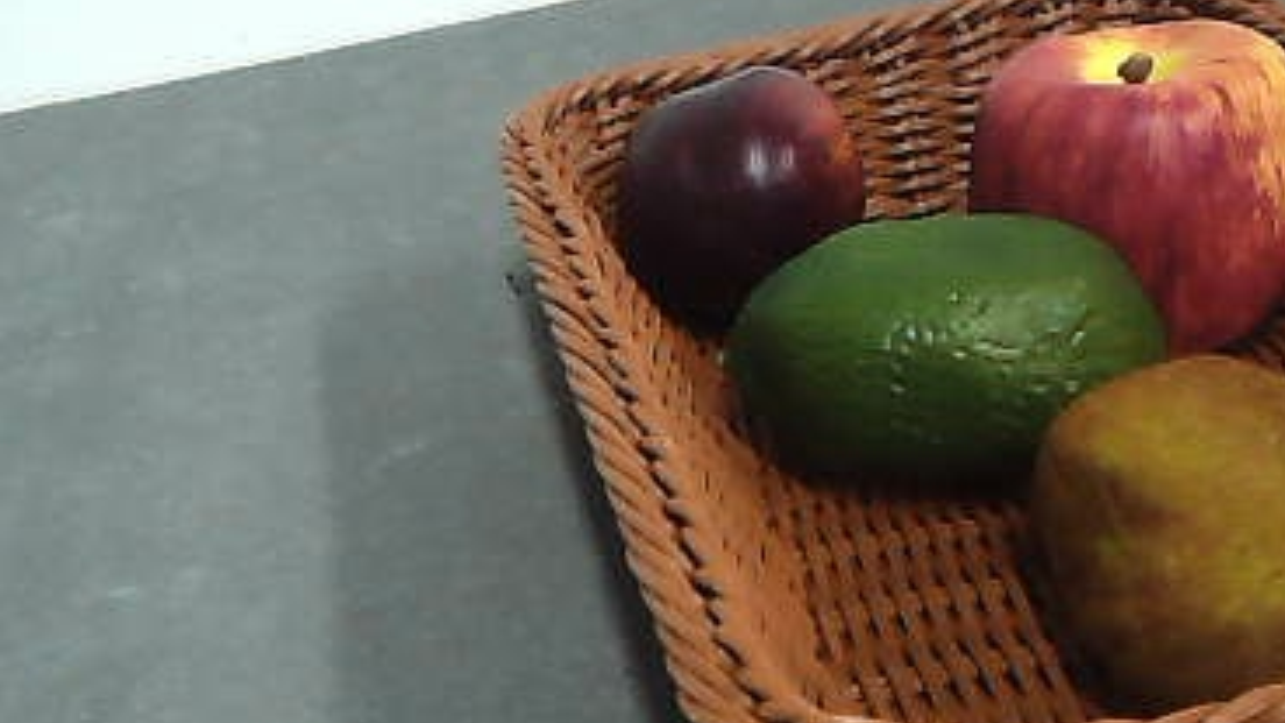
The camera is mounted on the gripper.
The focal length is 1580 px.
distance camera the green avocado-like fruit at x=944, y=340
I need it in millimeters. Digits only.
307
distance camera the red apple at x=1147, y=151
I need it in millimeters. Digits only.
327
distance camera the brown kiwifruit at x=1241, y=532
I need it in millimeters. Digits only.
246
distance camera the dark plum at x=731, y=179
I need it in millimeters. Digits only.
380
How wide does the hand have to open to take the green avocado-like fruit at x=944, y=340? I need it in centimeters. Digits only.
5.6
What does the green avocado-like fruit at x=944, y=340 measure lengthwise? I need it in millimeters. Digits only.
86
